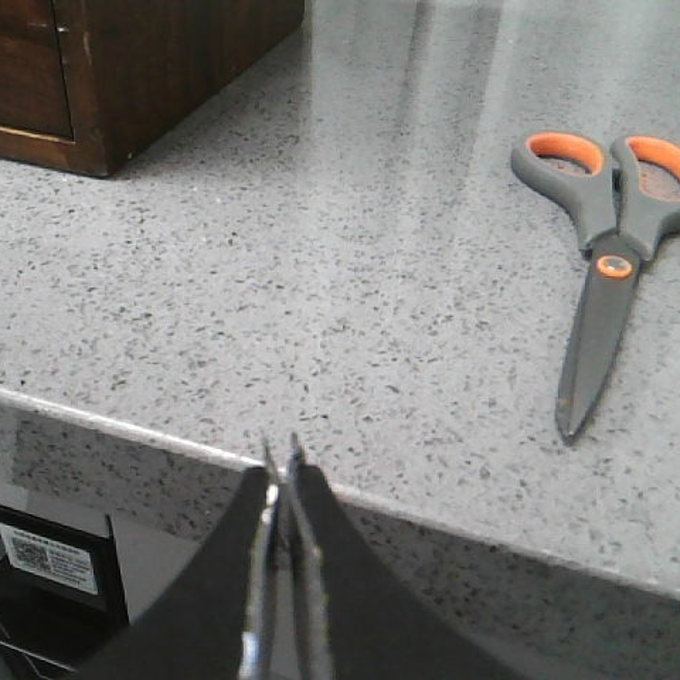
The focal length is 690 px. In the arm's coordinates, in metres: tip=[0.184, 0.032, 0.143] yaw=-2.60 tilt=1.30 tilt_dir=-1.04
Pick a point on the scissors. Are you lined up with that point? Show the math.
Scissors: at (611, 241)
Spot straight below the gripper: (290, 648)
Error right in the image ≈ 0.118 m
Error up in the image ≈ 0.142 m
Image right, in the arm's axes = (cos(yaw), sin(yaw)) = (cos(-2.60), sin(-2.60)) = (-0.857, -0.516)
Image up, in the arm's axes = (-sin(yaw), cos(yaw)) = (0.516, -0.857)
Move = error right × image right + error up × image up = 0.118 × (-0.857, -0.516) + 0.142 × (0.516, -0.857) = (-0.028, -0.183) m
Goal = tip + move = (0.184, 0.032) + (-0.028, -0.183) = (0.156, -0.151) m
Length of the move = √((-0.028)² + (-0.183)²) = 0.185 m
Lined up (within 0.02 m)? 0.185 ≥ 0.02, so no
